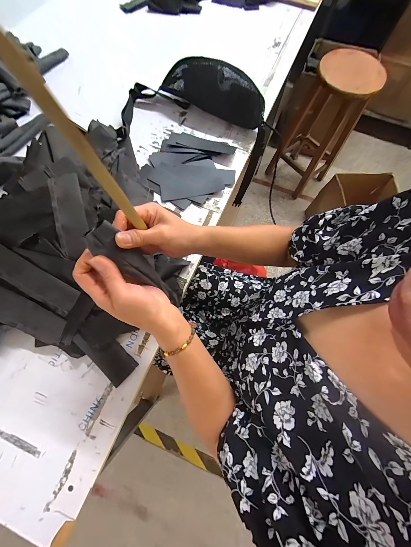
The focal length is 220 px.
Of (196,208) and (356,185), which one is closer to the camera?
(196,208)

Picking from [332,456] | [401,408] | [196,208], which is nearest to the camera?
[401,408]

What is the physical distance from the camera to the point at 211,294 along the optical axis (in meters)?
0.584

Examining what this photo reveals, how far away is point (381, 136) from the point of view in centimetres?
150.7

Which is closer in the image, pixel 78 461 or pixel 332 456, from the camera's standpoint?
pixel 332 456

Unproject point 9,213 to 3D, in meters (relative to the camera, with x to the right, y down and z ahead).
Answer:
(-0.352, -0.109, 0.386)

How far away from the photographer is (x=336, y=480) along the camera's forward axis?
0.180 m

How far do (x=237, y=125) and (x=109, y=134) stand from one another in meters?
0.328

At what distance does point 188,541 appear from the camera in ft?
3.009

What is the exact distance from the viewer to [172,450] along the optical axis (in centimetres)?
98.4

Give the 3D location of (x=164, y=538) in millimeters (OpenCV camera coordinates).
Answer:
(-169, 1104, 895)

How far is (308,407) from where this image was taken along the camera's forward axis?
0.713ft

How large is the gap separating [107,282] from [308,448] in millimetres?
272

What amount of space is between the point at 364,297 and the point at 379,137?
1948 millimetres

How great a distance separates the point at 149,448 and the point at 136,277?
1.106 m

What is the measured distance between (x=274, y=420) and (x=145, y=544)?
1.246 meters

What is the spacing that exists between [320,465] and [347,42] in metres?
1.931

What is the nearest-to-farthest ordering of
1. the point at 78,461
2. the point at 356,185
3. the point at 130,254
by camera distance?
the point at 130,254 < the point at 78,461 < the point at 356,185

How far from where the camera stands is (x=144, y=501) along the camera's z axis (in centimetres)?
93.9

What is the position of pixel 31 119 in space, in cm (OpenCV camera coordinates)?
(-44.4, -39.4, 55.0)

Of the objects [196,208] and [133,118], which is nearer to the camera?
[196,208]

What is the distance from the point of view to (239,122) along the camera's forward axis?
0.571m

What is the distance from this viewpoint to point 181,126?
57.3 centimetres
